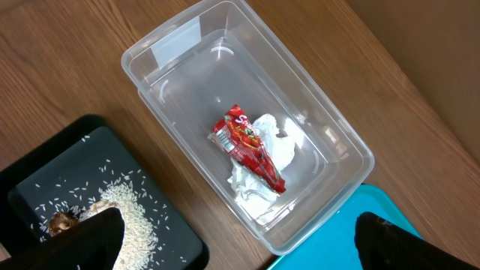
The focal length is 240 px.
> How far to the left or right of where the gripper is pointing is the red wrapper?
0.007 meters left.
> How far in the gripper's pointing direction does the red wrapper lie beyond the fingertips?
0.231 meters.
